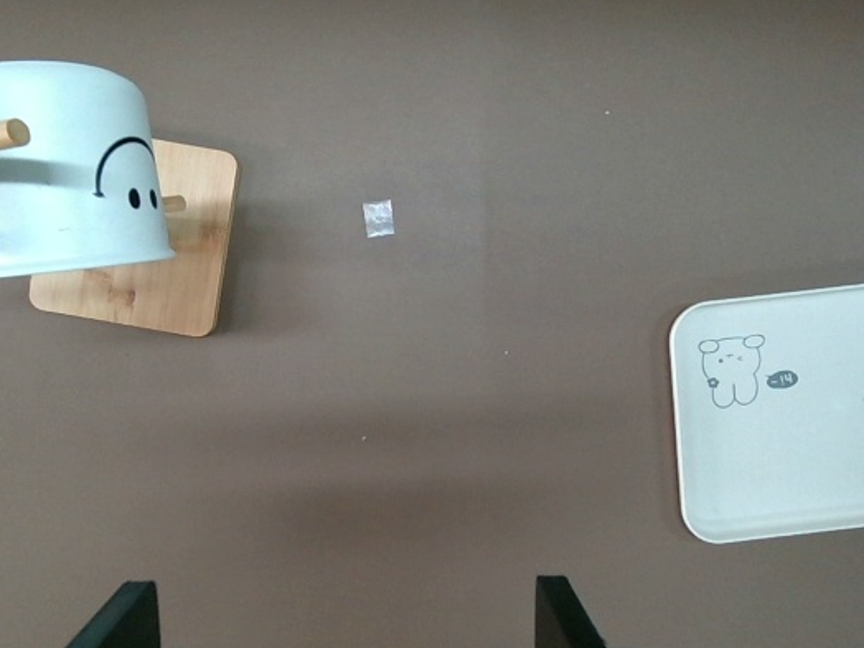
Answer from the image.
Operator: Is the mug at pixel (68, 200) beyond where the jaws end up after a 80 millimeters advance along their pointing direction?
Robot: Yes.
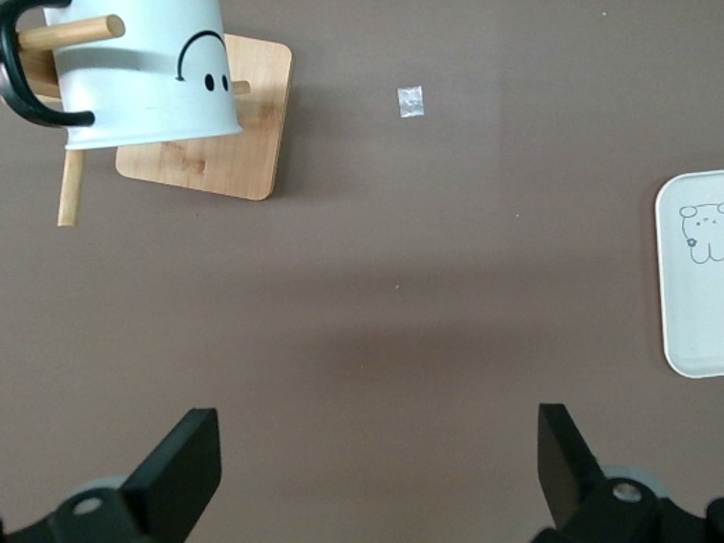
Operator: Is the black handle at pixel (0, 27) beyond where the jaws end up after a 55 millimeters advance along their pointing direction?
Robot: Yes.
